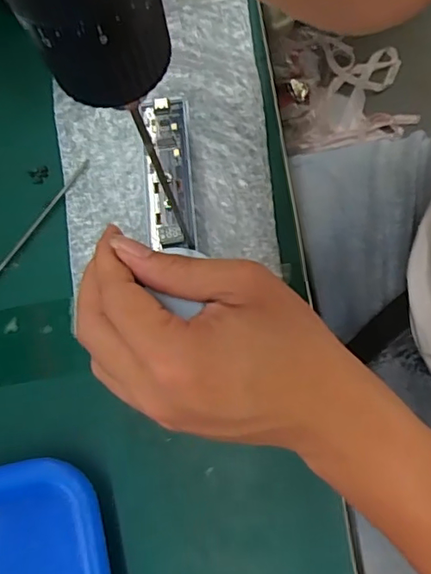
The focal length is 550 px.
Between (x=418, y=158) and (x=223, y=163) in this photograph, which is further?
(x=418, y=158)

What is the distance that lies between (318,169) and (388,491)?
33.0 cm

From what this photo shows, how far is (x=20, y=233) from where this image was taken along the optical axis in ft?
1.09

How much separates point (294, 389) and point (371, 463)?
0.160 feet

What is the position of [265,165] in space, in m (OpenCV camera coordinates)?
(0.029, -0.071, 0.324)

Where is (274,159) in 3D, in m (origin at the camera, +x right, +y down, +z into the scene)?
(0.035, -0.074, 0.324)

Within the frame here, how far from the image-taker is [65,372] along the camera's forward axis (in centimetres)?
31.2

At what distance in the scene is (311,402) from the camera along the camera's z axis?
0.22 m

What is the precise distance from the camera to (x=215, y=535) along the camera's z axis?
0.948 feet

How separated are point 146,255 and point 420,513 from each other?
0.525 ft

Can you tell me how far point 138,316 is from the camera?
0.720ft

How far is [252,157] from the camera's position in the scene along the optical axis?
326 millimetres

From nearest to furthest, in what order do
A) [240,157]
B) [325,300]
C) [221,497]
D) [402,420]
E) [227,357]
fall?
1. [227,357]
2. [402,420]
3. [221,497]
4. [240,157]
5. [325,300]

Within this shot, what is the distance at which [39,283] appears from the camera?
1.068ft

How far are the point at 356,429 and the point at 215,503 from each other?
0.344 ft

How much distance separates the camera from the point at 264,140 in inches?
12.75

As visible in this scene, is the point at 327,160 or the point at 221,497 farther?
the point at 327,160

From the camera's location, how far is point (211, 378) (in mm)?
212

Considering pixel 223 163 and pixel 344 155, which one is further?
pixel 344 155

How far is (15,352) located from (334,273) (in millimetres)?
268

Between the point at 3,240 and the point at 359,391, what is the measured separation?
0.23 meters

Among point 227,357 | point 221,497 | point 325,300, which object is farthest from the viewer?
point 325,300

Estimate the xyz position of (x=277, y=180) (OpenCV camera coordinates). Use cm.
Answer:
(3.7, -6.2, 32.4)
